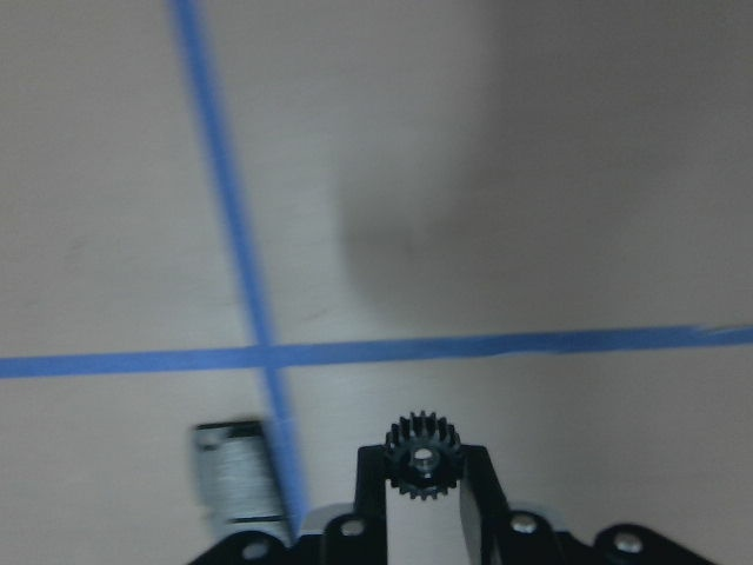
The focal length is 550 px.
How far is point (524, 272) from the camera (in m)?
0.22
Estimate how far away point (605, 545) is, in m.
0.10
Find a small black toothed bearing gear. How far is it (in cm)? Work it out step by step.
Position in the image: (421, 447)
Edge pixels: (419, 415), (428, 495)
Apparent size = sqrt((428 - 419)^2 + (495 - 415)^2) = 81 px
Actual size ≈ 2.2 cm
Distance = focal length * actual size / apparent size = 550 * 2.2 / 81 = 14.9 cm
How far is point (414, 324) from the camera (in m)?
0.23
